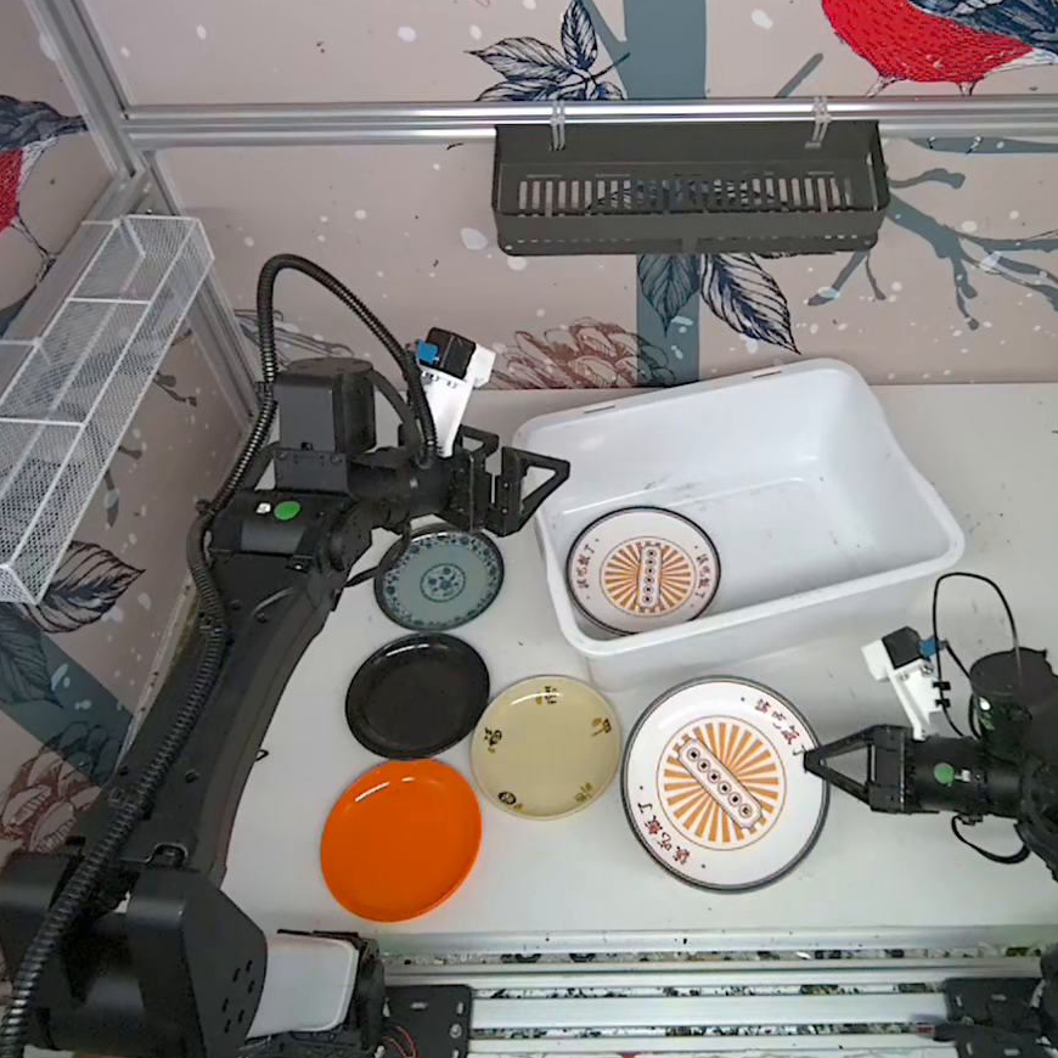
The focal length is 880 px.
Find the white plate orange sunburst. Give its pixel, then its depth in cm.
(623, 612), 100.3 cm
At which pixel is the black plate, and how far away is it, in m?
(406, 697), 0.928 m
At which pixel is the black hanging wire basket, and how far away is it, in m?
(816, 187), 0.954 m
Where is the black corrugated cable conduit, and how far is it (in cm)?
(144, 814), 42.1 cm
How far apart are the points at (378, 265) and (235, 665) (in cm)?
74.7
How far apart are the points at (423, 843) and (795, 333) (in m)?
0.783
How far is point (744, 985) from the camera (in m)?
0.782
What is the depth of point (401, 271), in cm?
112.6
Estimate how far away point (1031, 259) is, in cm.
111.1
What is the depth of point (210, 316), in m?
1.129
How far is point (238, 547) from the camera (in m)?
0.536
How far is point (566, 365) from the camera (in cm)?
124.5
